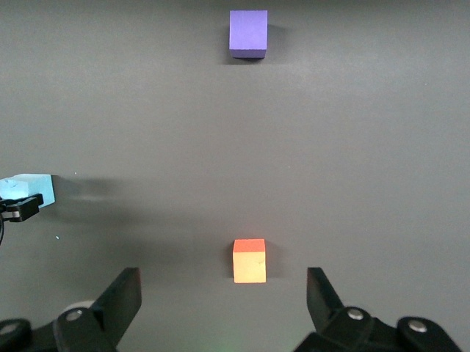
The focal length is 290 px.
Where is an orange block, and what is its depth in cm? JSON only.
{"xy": [248, 251], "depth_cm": 53.1}
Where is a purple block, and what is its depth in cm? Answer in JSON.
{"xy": [248, 25], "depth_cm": 45.3}
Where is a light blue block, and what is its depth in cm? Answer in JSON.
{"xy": [25, 185], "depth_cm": 52.1}
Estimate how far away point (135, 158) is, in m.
0.561
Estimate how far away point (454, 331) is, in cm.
59.1
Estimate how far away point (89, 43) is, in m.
0.526
